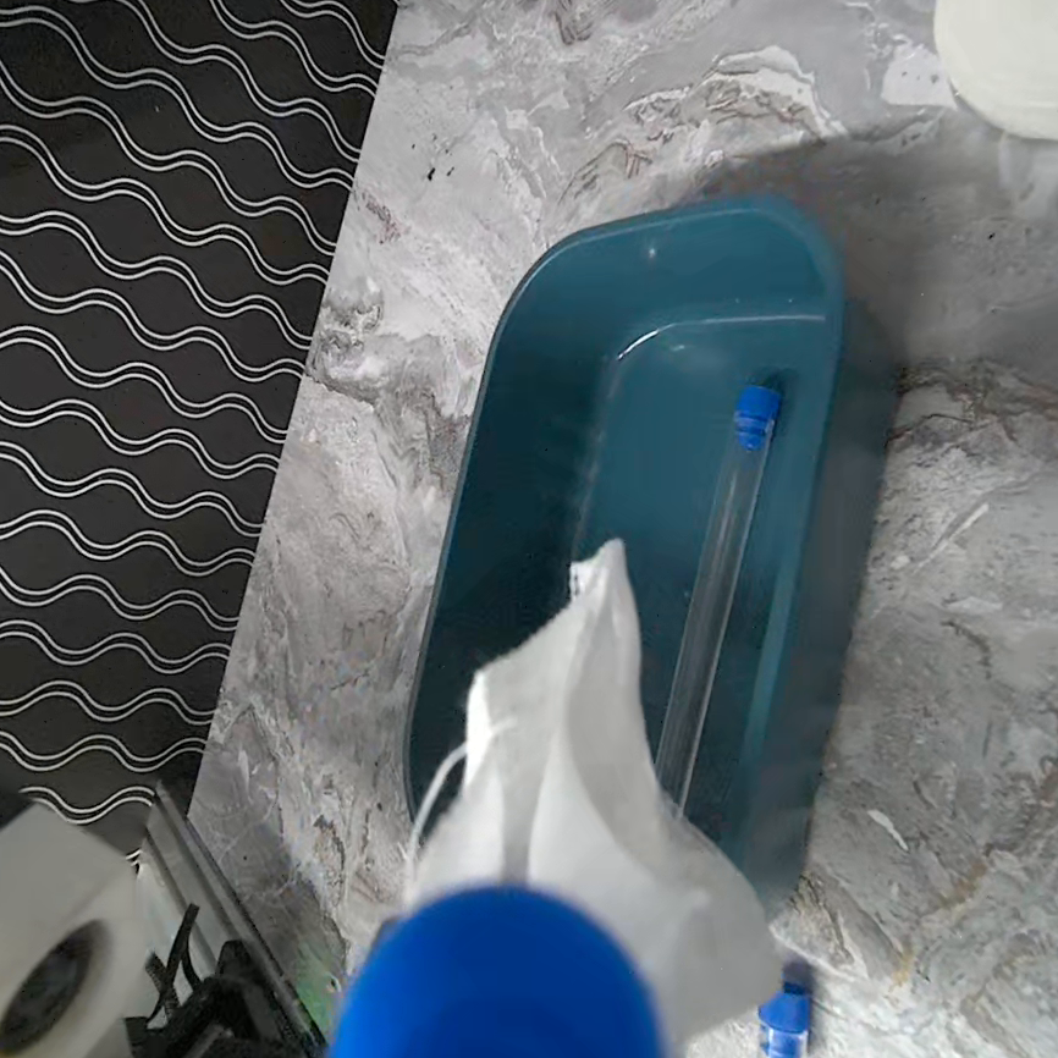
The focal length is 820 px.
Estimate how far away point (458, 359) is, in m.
0.49
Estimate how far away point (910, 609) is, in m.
0.27
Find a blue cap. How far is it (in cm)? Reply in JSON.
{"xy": [760, 404], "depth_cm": 30.8}
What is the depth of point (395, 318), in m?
0.56
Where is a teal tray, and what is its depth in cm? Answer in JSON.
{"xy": [671, 308], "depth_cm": 35.0}
